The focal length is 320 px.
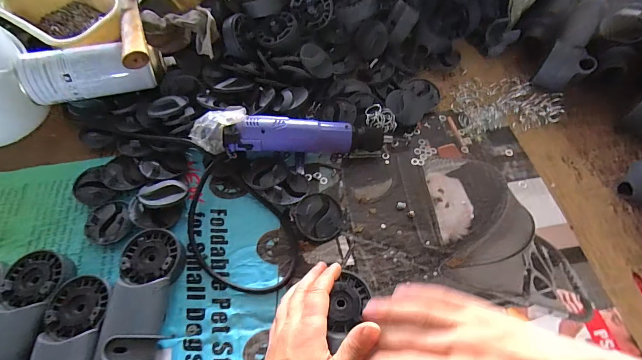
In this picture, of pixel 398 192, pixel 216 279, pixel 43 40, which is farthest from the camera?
pixel 43 40

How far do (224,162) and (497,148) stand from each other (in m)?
0.368

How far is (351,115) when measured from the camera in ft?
1.502

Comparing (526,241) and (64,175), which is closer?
(526,241)

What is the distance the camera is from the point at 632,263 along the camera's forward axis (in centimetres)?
37.3

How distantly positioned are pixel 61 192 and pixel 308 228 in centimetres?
33.4

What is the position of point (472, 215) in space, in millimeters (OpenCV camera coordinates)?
(186, 44, 404)

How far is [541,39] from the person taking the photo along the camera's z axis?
1.656 ft

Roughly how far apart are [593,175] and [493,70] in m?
0.217

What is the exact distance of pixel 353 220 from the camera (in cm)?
39.9

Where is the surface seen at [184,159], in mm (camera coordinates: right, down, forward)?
(-185, -27, 435)

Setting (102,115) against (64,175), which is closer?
(64,175)

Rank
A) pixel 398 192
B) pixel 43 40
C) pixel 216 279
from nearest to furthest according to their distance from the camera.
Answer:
1. pixel 216 279
2. pixel 398 192
3. pixel 43 40

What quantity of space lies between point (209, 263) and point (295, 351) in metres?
0.161

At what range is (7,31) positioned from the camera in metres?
0.467

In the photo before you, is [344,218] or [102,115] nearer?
[344,218]

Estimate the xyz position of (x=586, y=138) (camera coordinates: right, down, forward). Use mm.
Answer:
(368, -58, 462)

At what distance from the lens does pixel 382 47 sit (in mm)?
528

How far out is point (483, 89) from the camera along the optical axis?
49.7 centimetres

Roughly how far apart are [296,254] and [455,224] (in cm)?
19.6

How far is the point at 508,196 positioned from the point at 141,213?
17.83 inches

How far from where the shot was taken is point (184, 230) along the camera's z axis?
0.384m

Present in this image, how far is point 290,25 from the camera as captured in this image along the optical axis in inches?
19.53
